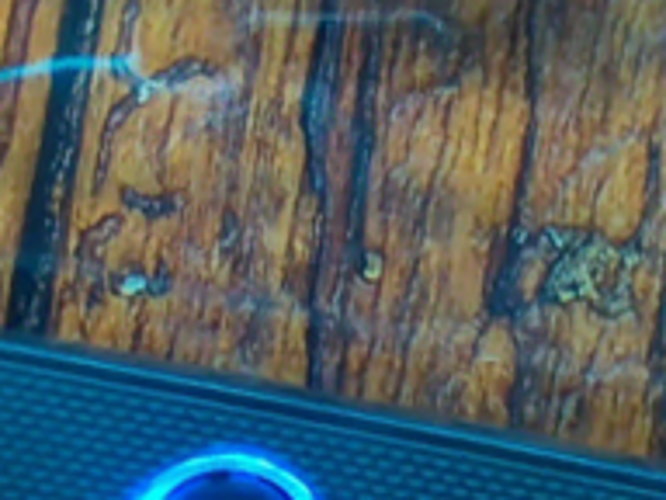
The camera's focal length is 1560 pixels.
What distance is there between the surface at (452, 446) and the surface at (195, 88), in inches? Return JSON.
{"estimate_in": 4}
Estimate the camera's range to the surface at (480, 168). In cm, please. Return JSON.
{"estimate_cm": 33}
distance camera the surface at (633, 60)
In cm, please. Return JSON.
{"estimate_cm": 33}
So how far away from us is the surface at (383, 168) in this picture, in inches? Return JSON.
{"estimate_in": 13}
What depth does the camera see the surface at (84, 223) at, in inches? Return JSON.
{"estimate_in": 13}
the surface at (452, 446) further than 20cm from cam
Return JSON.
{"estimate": true}
